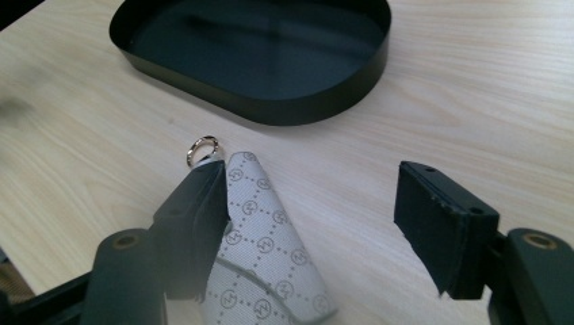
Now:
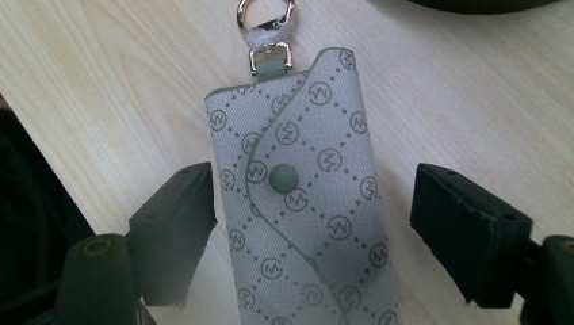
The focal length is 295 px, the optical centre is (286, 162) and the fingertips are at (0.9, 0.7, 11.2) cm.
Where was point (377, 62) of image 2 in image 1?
[274, 159]
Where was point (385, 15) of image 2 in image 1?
[272, 137]
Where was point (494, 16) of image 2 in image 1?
[330, 120]
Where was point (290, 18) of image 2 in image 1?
[217, 152]
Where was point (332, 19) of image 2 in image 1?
[242, 147]
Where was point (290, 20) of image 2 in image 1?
[217, 153]
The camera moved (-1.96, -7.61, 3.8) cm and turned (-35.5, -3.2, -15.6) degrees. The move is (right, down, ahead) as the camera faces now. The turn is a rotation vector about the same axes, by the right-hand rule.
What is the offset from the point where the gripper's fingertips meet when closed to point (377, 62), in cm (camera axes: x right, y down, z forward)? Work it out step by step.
Match in image 1: (274, 159)
Lens distortion: small
With the camera's turn undone = (274, 159) rotated by (35.5, 3.2, 15.6) degrees = (321, -52)
Parallax in y = -52 - 62 = -114 px
Pixels from centre = -52 - 162 = -214 px
Depth = (focal length * move down - pixels from centre * move ahead) / parallax = (295 * (-7.61) - (-214) * 3.8) / (-114) = (-2244.95 - (-813.2)) / (-114) = -1431.75 / (-114) = 12.6 cm
Right of the camera = (x - centre x) * depth / focal length = (377 - 286) * 12.6 / 295 = 3.9 cm
Down from the camera = (y - centre y) * depth / focal length = (62 - 162) * 12.6 / 295 = -4.3 cm
Offset = (right, down, depth) - fingertips = (3.9, -4.3, 12.6) - (0.9, 0.7, 11.2) = (3.0, -5.0, 1.4) cm
If I closed now, would that point be between the fingertips? no
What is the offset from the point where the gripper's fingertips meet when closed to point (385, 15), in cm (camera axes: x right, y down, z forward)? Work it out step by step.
Match in image 1: (272, 137)
Lens distortion: small
With the camera's turn undone = (272, 137) rotated by (35.5, 3.2, 15.6) degrees = (327, -87)
Parallax in y = -87 - 15 = -102 px
Pixels from centre = -87 - 162 = -249 px
Depth = (focal length * move down - pixels from centre * move ahead) / parallax = (295 * (-7.61) - (-249) * 3.8) / (-102) = (-2244.95 - (-946.2)) / (-102) = -1298.75 / (-102) = 12.7 cm
Right of the camera = (x - centre x) * depth / focal length = (385 - 286) * 12.7 / 295 = 4.3 cm
Down from the camera = (y - centre y) * depth / focal length = (15 - 162) * 12.7 / 295 = -6.3 cm
Offset = (right, down, depth) - fingertips = (4.3, -6.3, 12.7) - (0.9, 0.7, 11.2) = (3.4, -7.0, 1.5) cm
If I closed now, would that point be between the fingertips? no
